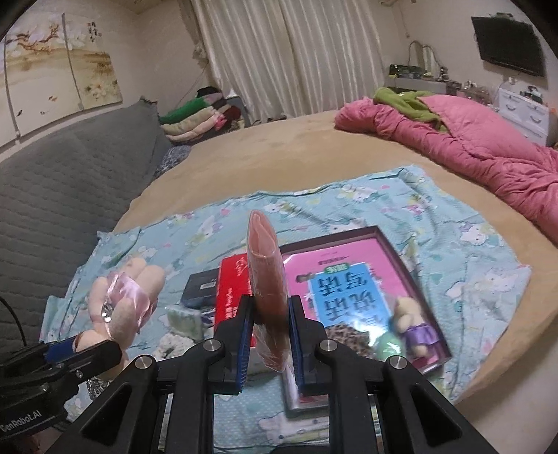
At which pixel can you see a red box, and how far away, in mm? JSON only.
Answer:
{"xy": [231, 289], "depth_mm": 321}

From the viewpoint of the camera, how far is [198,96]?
2.317 metres

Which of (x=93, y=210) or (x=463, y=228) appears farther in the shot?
(x=93, y=210)

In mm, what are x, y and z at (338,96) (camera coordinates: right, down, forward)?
(791, -1744, 2594)

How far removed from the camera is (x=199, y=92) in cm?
231.6

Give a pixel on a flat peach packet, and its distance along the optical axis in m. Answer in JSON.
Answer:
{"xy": [268, 282], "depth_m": 0.089}

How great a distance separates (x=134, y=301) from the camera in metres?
0.121

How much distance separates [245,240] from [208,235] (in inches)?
5.00

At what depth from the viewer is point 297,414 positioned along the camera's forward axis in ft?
0.715

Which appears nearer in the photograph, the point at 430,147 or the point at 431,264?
the point at 431,264

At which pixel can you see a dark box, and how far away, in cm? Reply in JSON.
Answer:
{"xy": [200, 285], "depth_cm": 37.7}

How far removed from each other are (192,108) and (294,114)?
1412 mm

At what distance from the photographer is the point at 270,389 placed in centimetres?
25.9

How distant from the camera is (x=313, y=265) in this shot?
42.6 centimetres

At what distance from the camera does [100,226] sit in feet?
2.578

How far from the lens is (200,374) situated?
0.192 ft

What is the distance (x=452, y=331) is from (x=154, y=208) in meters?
1.036

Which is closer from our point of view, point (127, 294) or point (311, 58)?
point (127, 294)

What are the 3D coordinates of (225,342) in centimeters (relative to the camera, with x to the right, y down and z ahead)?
(-2.1, 4.5, 7.9)

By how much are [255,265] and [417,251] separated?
1.258 feet
